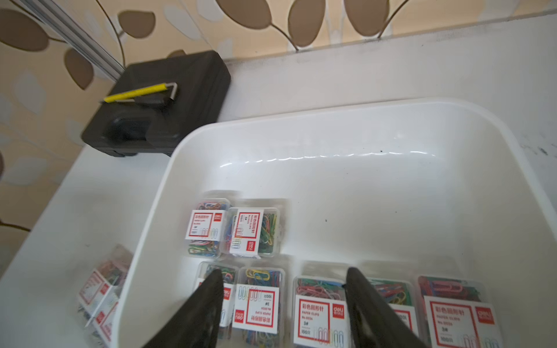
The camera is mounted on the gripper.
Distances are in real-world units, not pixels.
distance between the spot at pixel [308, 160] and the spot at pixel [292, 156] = 2 centimetres
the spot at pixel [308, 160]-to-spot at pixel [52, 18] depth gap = 16 centimetres
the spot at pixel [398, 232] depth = 21 centimetres
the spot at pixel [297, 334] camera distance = 18 centimetres
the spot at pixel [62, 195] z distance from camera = 40 centimetres
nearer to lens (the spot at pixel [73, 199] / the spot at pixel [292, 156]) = the spot at pixel [292, 156]
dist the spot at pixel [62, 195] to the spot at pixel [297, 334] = 52 centimetres
